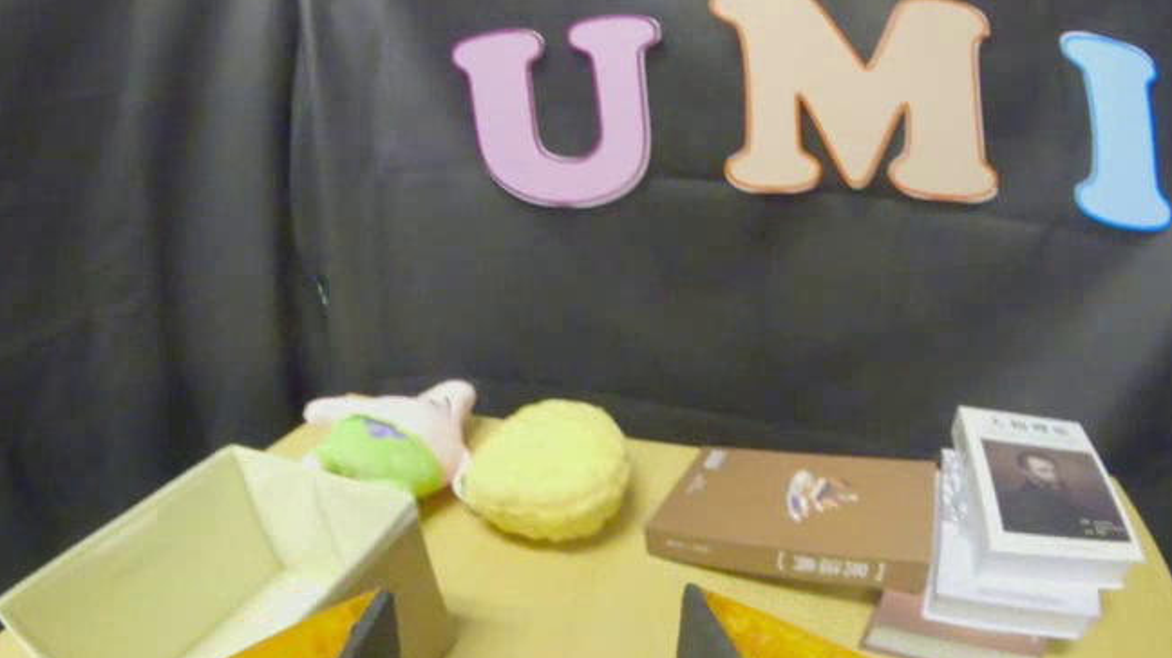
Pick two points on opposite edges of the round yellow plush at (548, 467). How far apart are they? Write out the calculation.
True size ≈ 14.2 cm
Opposite edges: (490, 437), (620, 506)
Size in pixels = √((620 − 490)² + (506 − 437)²) = 147 px
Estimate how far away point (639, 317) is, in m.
0.833
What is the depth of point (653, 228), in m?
0.773
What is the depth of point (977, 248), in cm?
57.8
